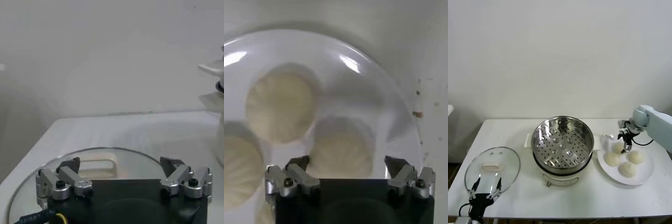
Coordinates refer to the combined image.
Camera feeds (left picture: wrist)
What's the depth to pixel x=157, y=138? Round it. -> 52 cm
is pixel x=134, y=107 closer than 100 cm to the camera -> Yep
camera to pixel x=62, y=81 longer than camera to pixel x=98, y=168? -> Yep
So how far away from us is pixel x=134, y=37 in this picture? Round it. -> 63 cm
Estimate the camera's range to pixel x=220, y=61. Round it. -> 33 cm
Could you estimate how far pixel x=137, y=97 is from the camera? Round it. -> 69 cm
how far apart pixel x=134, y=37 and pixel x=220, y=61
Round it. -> 35 cm
